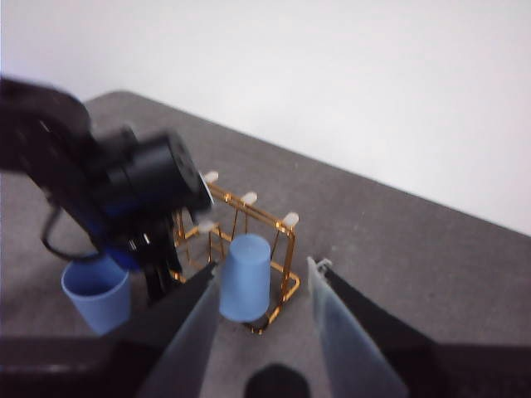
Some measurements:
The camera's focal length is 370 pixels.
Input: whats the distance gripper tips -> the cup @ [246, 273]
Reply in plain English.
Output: 36.3 centimetres, roughly.
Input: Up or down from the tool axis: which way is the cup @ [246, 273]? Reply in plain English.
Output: The gripper should go down.
